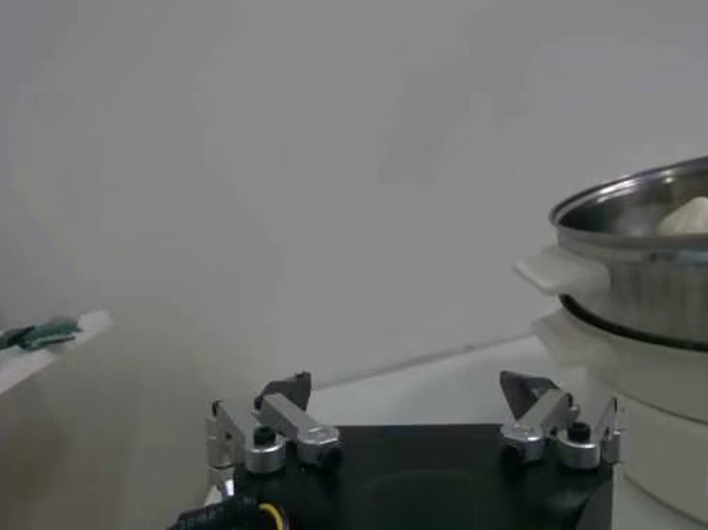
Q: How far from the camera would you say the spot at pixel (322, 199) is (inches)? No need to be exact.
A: 25 in
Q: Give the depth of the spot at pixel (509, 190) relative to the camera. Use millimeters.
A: 640 mm
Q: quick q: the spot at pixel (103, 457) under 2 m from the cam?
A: Yes
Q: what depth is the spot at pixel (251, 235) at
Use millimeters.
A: 661 mm
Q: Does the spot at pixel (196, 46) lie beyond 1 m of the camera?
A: No
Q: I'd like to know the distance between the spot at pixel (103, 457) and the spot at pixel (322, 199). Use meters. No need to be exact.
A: 0.53 m
